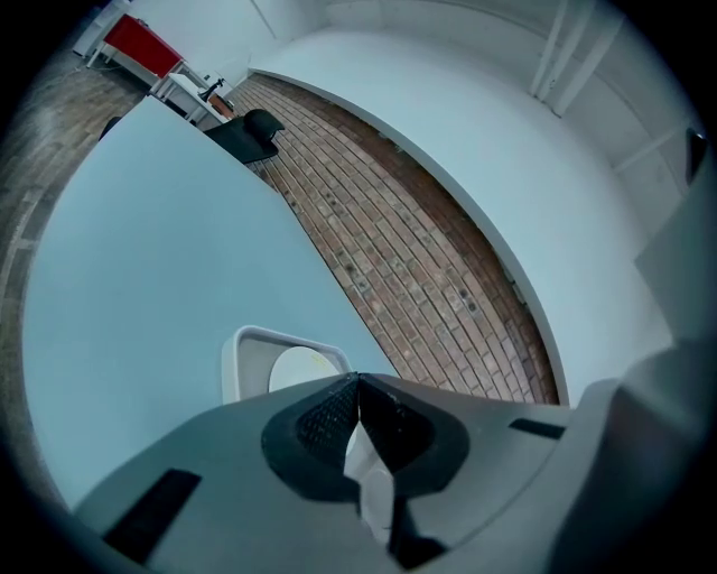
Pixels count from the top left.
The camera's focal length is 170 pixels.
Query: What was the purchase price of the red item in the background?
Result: The photo cannot reveal that.
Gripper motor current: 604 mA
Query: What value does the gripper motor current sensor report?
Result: 604 mA
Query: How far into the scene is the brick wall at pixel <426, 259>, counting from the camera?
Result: 73.9 centimetres, roughly.
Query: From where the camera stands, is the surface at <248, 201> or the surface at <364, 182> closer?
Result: I'd say the surface at <248, 201>.
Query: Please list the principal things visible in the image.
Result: Gripper, table, white tray, round white object, black chair, brick surface, red panel, white walls.
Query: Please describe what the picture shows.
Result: A wide-angle view from above a gripper shows a pale table holding a white tray with a round white object, beside a brick surface, with a black chair and a red panel in the background.
